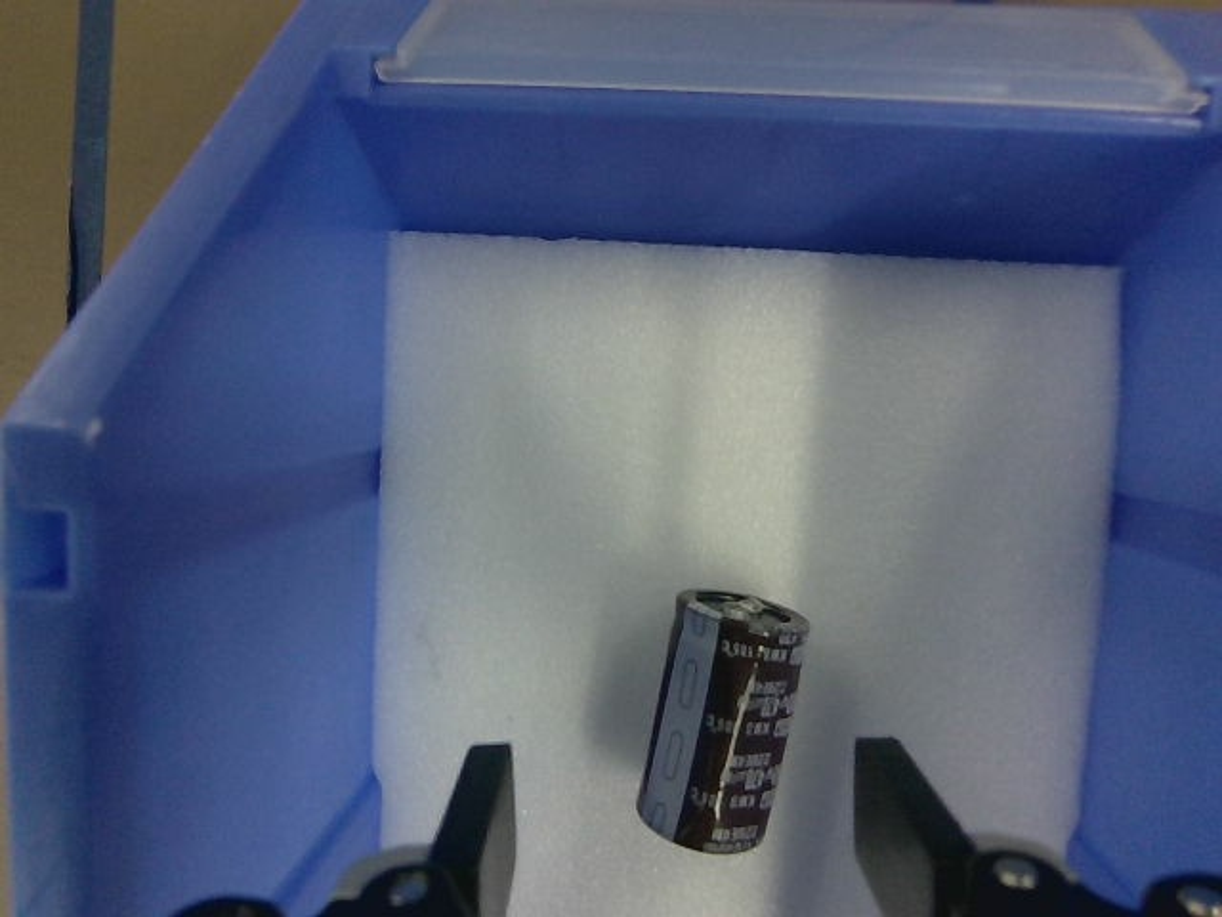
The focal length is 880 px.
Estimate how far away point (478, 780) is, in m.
0.138
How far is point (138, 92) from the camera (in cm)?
23.6
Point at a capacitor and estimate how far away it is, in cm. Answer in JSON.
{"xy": [722, 717], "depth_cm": 19.2}
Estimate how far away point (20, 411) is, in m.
0.119
